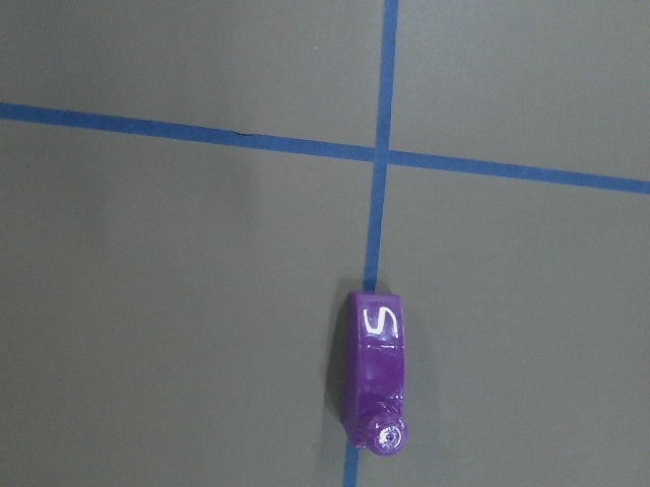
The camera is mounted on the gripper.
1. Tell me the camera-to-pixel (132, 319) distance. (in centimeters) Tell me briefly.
Maybe 30.9 centimetres.
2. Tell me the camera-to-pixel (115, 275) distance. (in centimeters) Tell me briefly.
Maybe 30.7 centimetres.
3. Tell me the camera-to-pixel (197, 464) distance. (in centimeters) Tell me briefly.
Maybe 31.7 centimetres.
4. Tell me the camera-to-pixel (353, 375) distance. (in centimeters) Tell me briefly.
Maybe 30.2 centimetres.
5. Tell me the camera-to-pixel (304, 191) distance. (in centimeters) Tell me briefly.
Maybe 32.4 centimetres.
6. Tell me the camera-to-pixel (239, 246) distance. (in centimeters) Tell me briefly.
Maybe 31.8 centimetres.
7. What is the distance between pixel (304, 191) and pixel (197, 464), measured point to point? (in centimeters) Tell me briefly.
approx 19.8 centimetres
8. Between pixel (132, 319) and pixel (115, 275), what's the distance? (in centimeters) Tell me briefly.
I get 3.1 centimetres.
